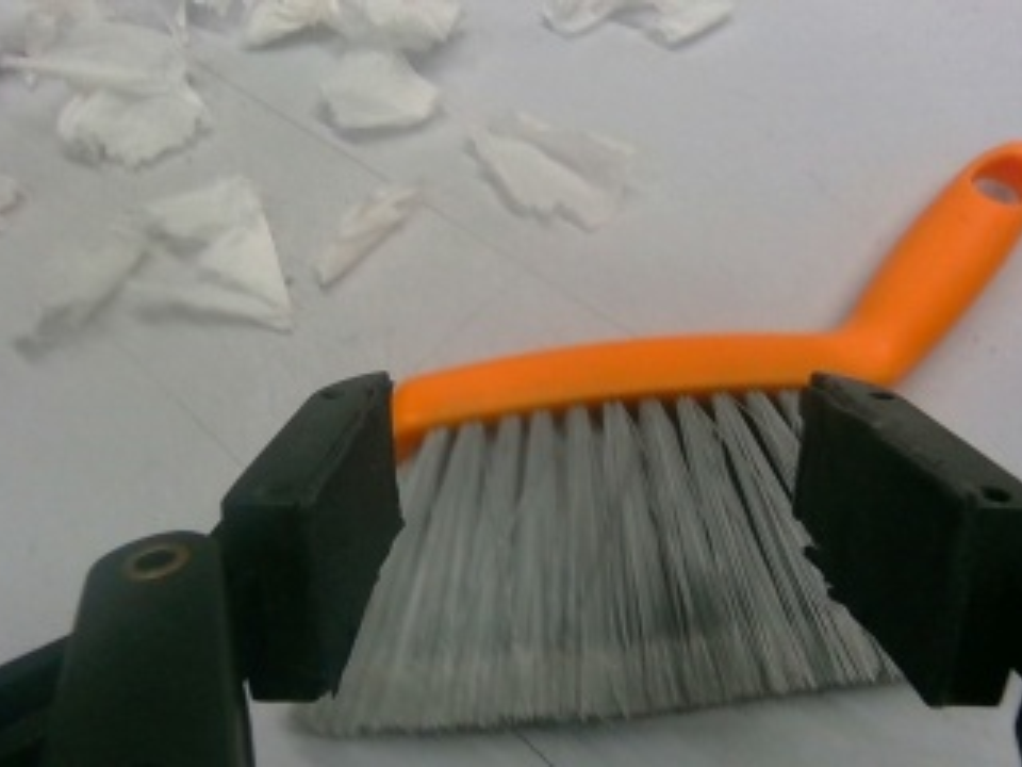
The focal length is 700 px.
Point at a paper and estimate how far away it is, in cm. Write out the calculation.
Position in the image: (375, 218)
Edges: (317, 268), (414, 185)
Apparent size = √((414 − 317)² + (268 − 185)²) = 128 px
Actual size ≈ 3.9 cm
Distance from the camera = focal length × actual size / apparent size = 700 × 3.9 / 128 = 21.3 cm
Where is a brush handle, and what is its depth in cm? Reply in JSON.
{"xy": [943, 263], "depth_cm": 17.9}
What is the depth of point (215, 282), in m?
0.195
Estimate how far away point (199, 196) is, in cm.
21.4
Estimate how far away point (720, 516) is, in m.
0.133
